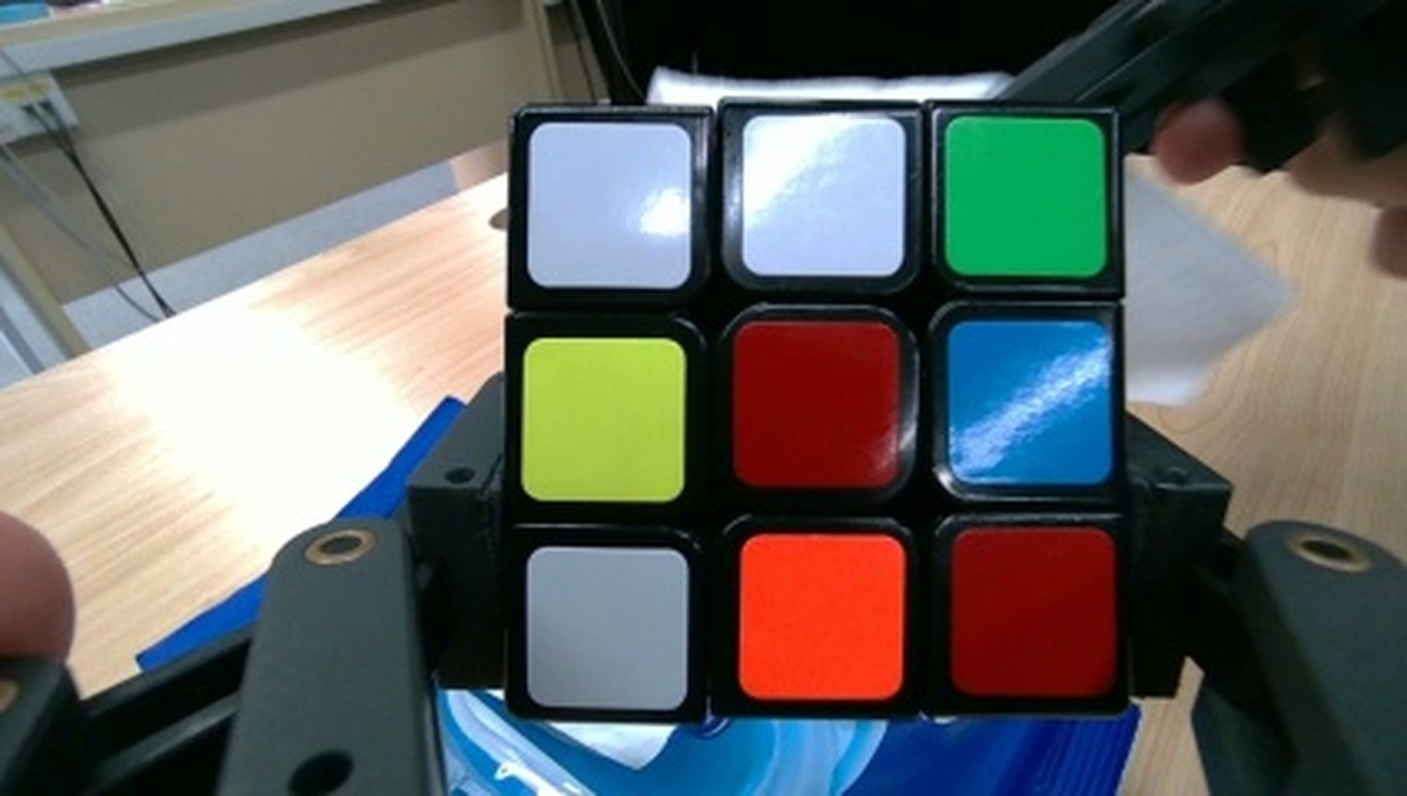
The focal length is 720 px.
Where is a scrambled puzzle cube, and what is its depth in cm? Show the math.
Pixel: (814, 369)
Edge pixels: (508, 411), (1122, 406)
Span in pixels = sqrt((1122 - 508)^2 + (411 - 406)^2) = 614 px
Real span: about 6.3 cm
Depth = focal length * real span / span in pixels = 720 * 6.3 / 614 = 7.4 cm
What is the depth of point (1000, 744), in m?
0.131
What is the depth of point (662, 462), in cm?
7.5
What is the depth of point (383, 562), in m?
0.068
